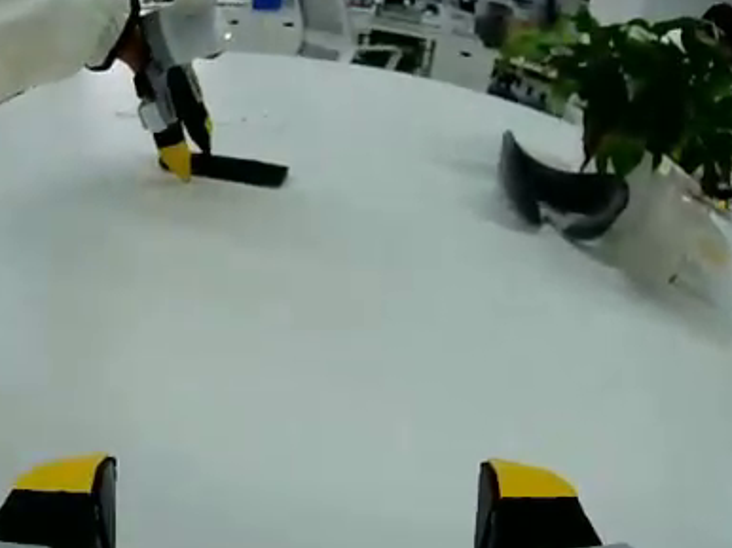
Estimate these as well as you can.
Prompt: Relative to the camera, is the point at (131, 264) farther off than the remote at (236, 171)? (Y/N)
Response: N

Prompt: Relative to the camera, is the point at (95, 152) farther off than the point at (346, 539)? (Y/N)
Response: Y

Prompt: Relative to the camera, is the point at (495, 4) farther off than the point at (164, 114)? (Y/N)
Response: Y

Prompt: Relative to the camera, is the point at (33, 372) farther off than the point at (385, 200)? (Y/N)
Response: N

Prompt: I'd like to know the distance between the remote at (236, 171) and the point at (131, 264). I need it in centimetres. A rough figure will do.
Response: About 17 cm

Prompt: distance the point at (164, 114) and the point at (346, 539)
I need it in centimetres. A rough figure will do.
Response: About 38 cm

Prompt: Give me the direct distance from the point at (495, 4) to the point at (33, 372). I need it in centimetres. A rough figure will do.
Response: About 357 cm

